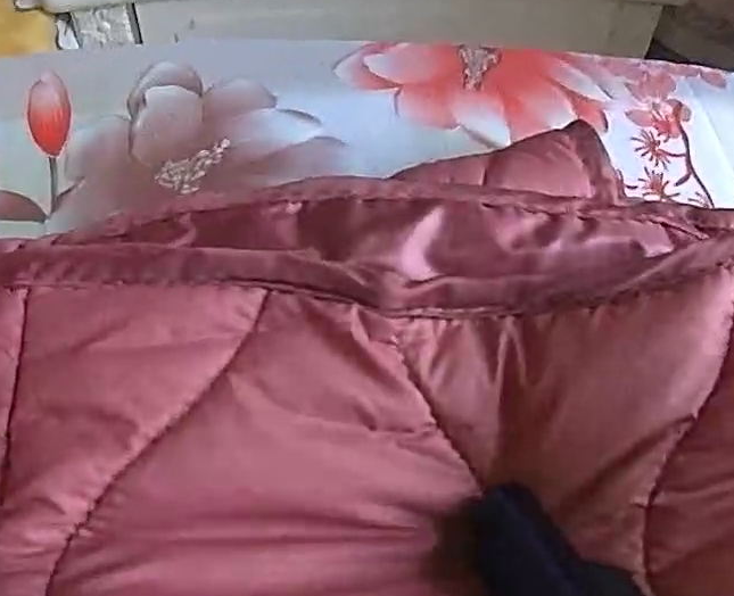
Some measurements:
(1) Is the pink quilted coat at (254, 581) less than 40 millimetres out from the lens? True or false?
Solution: False.
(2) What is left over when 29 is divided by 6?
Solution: 5
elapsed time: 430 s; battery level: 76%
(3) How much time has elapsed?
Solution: 430 s
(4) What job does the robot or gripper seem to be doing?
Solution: Folding or spreading the quilted bedding
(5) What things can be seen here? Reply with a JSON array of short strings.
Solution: ["pink quilted fabric", "floral sheet", "dark object at the bottom edge"]
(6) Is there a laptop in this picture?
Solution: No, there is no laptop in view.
